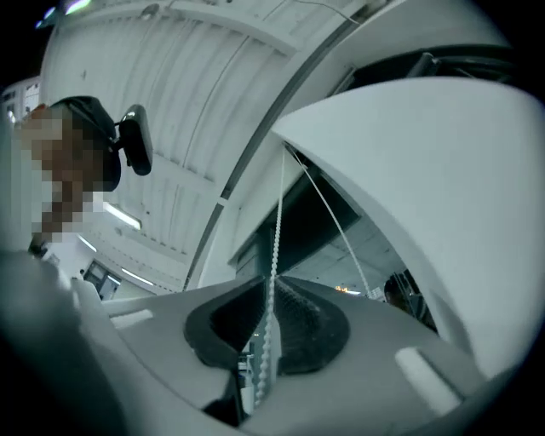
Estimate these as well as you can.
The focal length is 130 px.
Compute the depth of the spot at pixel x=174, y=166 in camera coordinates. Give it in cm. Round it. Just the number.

119

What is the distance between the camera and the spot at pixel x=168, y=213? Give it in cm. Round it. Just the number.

160

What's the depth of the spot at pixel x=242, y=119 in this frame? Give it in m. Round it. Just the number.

1.03

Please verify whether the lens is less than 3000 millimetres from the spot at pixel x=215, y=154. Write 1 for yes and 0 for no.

1

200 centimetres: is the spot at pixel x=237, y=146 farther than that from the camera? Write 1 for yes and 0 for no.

0

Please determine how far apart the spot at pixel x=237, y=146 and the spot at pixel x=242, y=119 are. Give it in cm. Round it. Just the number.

31

